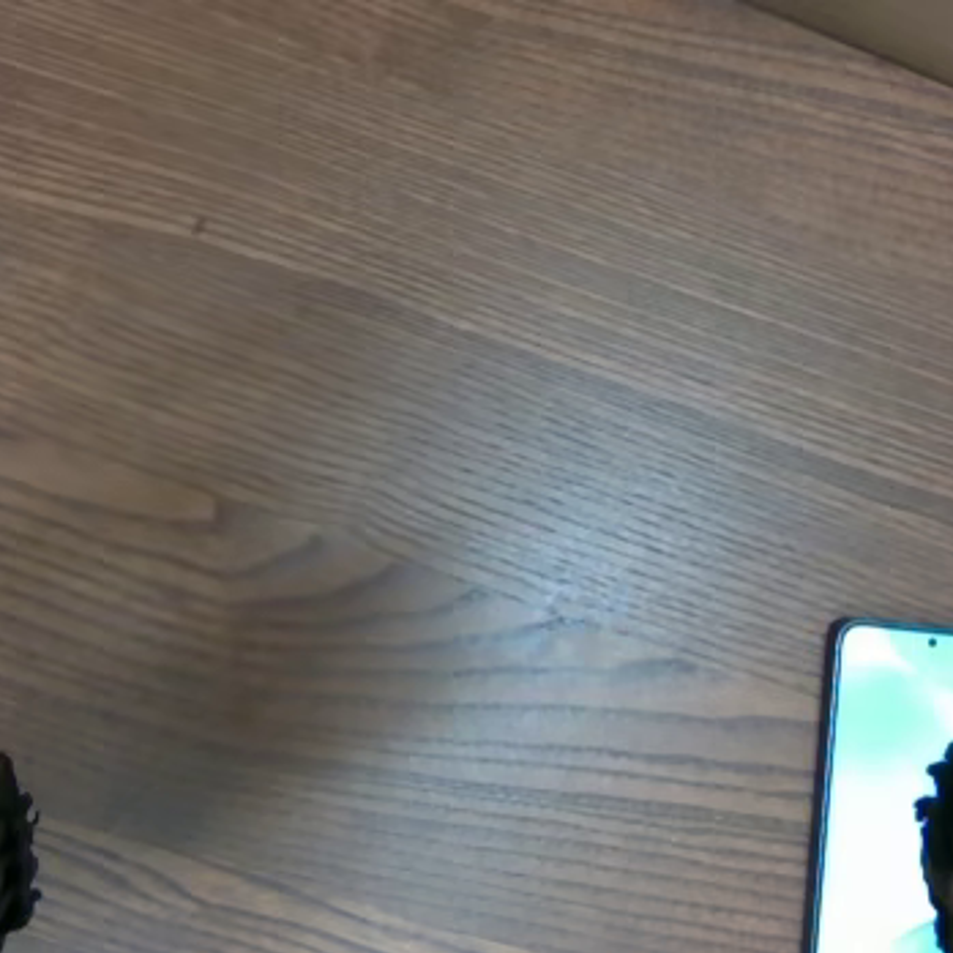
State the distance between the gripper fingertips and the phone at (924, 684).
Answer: 29.9 cm
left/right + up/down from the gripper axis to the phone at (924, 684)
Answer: right by 17.7 cm, down by 13.9 cm
